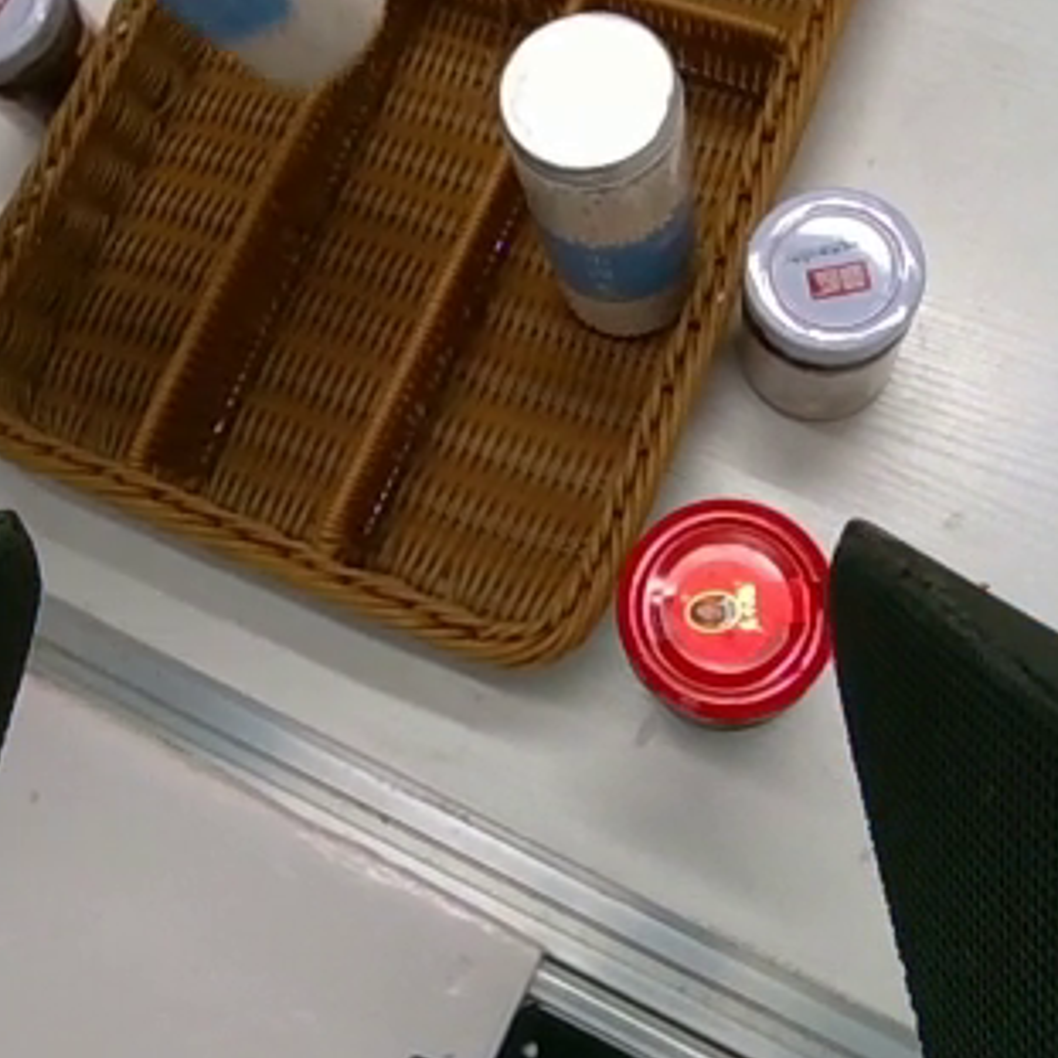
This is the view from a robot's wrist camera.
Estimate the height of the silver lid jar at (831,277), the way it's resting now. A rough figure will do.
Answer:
9 cm
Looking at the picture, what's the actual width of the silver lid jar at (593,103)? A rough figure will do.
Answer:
5 cm
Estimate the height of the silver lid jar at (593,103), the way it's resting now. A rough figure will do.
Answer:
16 cm
